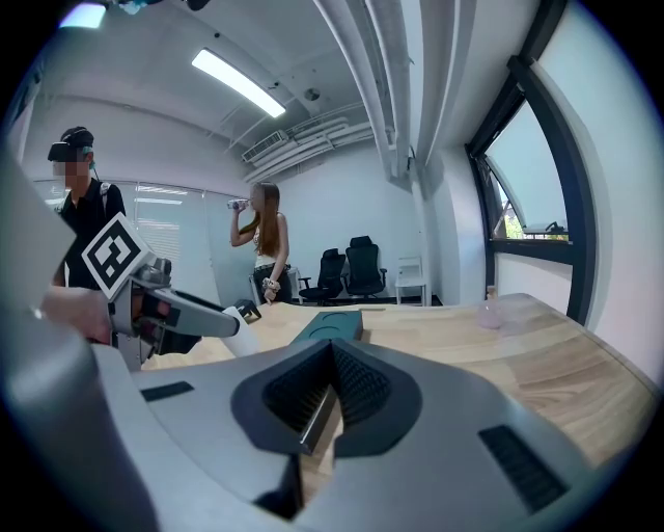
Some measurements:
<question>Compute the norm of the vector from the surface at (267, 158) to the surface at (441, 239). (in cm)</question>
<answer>303.6</answer>
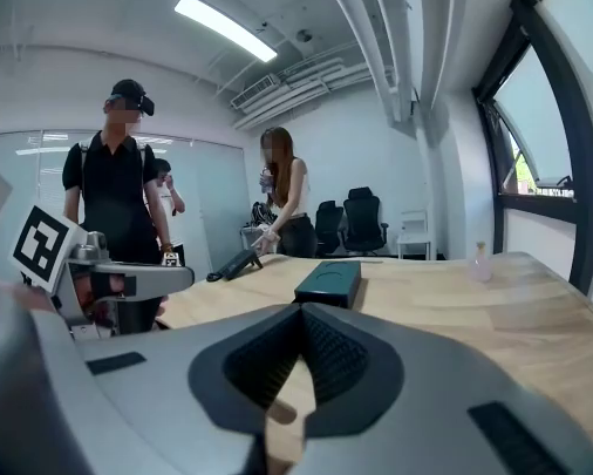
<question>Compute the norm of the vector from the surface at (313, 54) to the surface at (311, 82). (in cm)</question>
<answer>47.8</answer>
